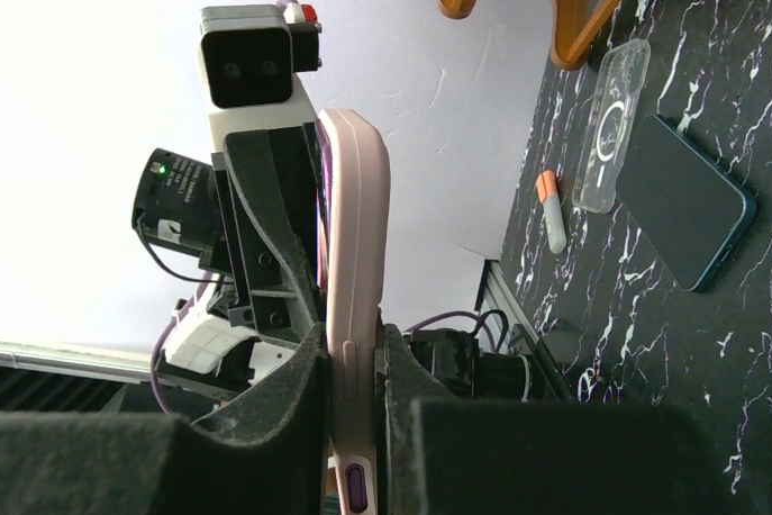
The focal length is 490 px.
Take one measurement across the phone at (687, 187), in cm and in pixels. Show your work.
Physical size: about 7.2 cm
Endpoints: (646, 237), (712, 159)
Apparent size = sqrt((712 - 646)^2 + (237 - 159)^2) = 102 px
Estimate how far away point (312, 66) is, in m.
0.248
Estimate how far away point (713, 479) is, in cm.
3.1
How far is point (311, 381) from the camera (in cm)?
9.6
